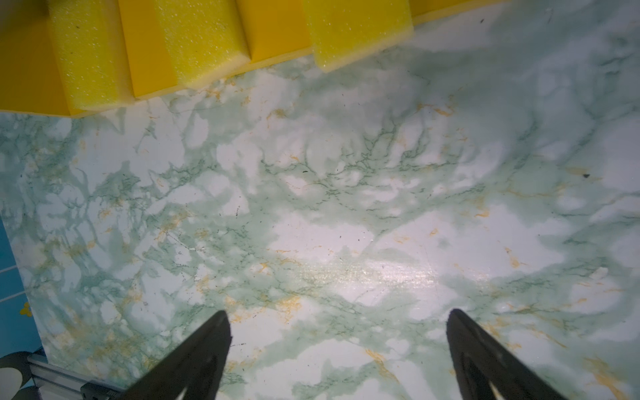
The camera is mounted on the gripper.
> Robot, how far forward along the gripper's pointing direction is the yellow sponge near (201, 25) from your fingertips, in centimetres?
I'd say 16.1 cm.
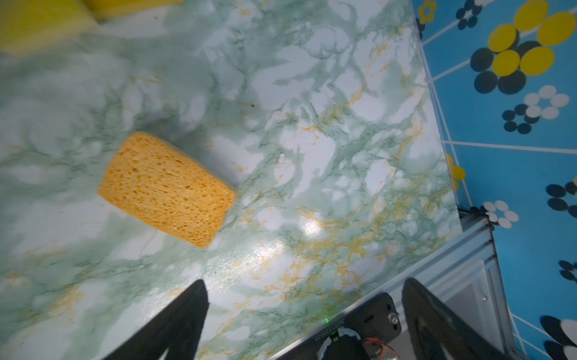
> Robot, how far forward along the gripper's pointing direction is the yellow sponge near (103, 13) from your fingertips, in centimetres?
I'd say 17.1 cm.
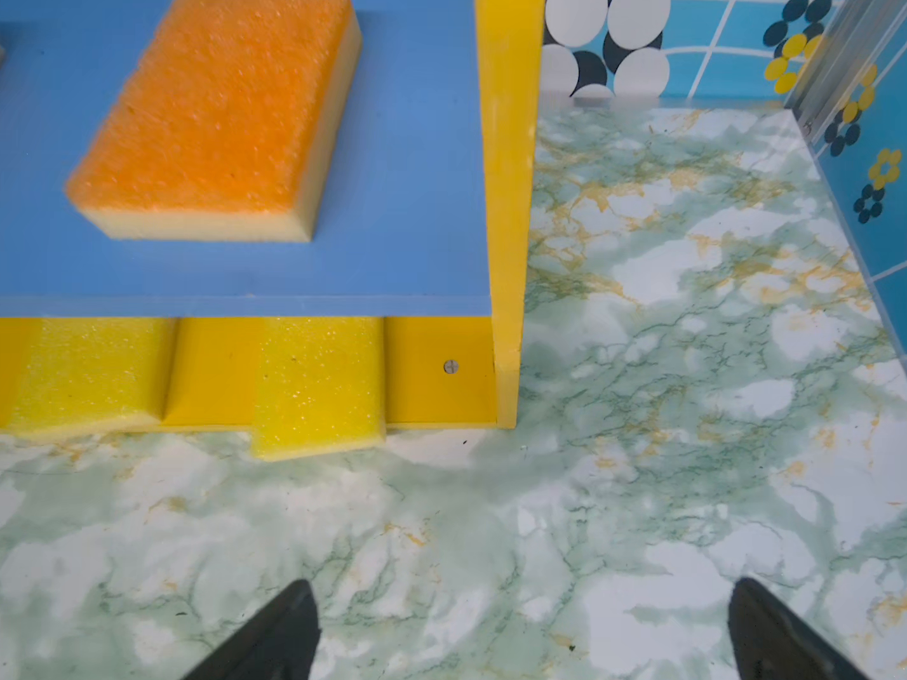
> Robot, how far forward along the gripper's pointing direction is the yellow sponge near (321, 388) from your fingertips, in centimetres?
I'd say 15.4 cm.
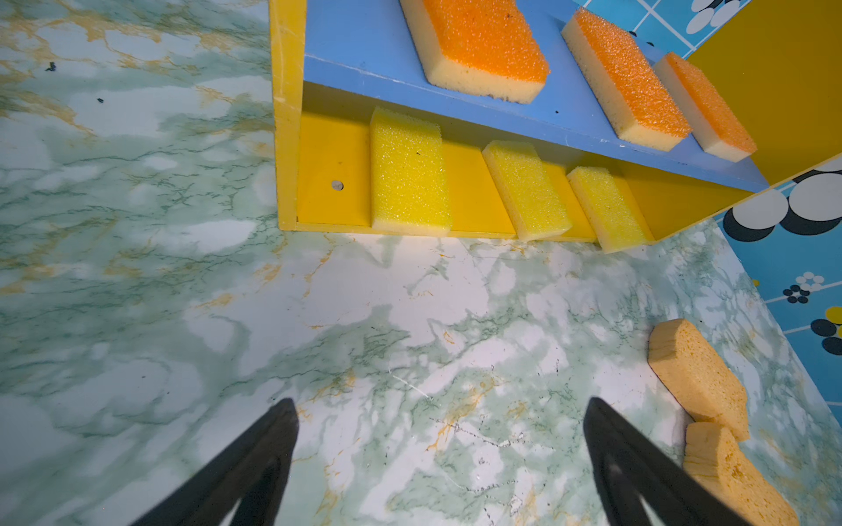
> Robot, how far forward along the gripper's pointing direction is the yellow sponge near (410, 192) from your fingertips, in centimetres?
I'd say 19.0 cm.
